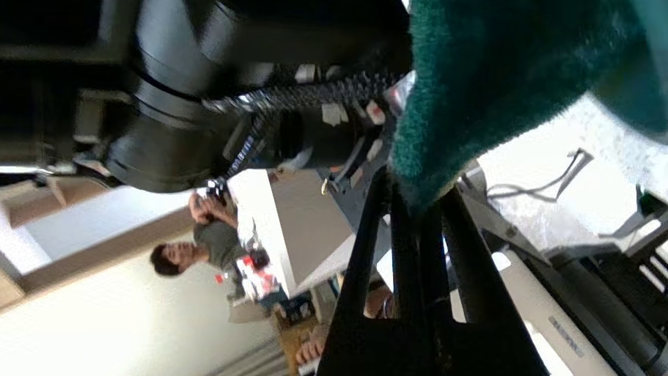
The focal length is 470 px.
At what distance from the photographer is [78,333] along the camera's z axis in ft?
13.07

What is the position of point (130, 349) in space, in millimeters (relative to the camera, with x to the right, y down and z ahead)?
(-1771, 1414, 4237)

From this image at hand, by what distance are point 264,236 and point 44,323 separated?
299.2cm

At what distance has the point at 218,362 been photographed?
4.68 m

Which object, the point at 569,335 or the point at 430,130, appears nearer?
the point at 430,130

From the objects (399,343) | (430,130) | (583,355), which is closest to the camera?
(399,343)

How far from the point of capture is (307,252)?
5.567 feet

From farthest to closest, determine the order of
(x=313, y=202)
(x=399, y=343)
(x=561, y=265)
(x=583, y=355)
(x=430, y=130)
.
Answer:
(x=313, y=202), (x=561, y=265), (x=583, y=355), (x=430, y=130), (x=399, y=343)

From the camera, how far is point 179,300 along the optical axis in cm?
422.1

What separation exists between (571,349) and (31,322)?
4330mm

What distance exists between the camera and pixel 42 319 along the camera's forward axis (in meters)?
3.81

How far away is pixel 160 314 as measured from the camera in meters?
4.21

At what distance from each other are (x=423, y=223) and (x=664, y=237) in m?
0.89

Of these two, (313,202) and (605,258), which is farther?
(313,202)

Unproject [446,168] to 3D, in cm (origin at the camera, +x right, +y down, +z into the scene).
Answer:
(2.5, -0.4, 10.7)

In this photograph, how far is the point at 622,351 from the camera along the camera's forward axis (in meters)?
0.42

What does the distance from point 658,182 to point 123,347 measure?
15.228ft

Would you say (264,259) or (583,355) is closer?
(583,355)

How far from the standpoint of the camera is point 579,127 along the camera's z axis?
27.0 cm

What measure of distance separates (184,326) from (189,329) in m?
0.06

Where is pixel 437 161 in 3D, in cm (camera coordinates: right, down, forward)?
(2.3, -0.6, 10.6)

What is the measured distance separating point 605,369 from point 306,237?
133.0 cm

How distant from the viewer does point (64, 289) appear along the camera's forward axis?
3.79m
